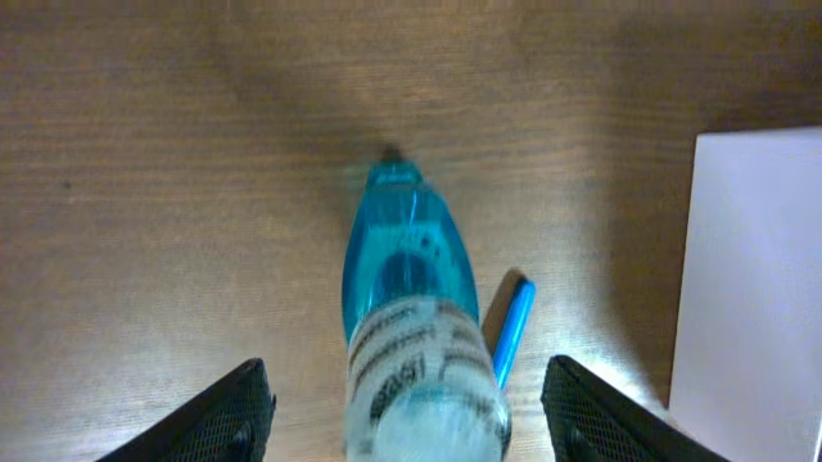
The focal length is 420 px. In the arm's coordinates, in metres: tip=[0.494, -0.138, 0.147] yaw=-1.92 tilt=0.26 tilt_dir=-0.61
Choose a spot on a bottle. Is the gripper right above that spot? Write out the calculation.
Bottle: pixel (427, 410)
Going straight down, the gripper lands at: (407, 379)
Error right in the picture ~ 0.002 m
Error up in the picture ~ 0.008 m (measured parallel to the ground, though from here the point appears below the landing spot)
Picture right, in the arm's axes = (cos(yaw), sin(yaw)) = (cos(-1.92), sin(-1.92)) = (-0.342, -0.940)
Picture up, in the arm's axes = (-sin(yaw), cos(yaw)) = (0.940, -0.342)
Move = error right * picture right + error up * picture up = 0.002 * (-0.342, -0.940) + 0.008 * (0.940, -0.342) = (0.007, -0.005) m
Goal = tip + move = (0.494, -0.138) + (0.007, -0.005) = (0.501, -0.143) m
Distance to move = sqrt(0.007**2 + (-0.005)**2) = 0.009 m
Lined up (within 0.02 m)? 0.009 < 0.02, so yes
